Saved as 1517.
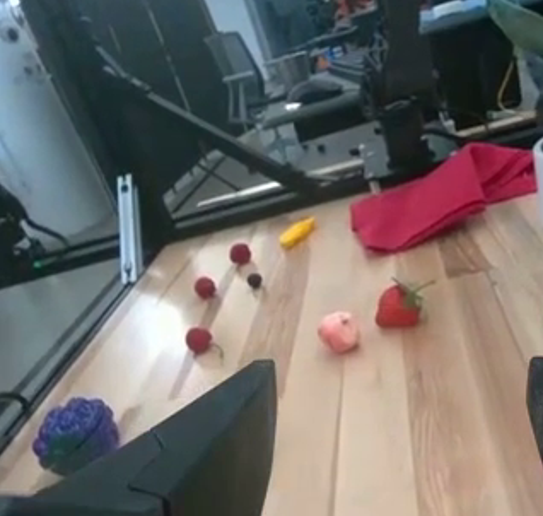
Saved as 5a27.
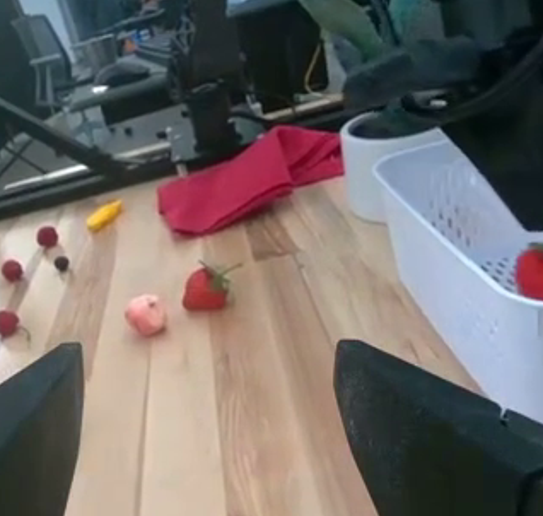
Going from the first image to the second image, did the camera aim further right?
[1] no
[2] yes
[2] yes
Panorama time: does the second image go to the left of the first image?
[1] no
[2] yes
[1] no
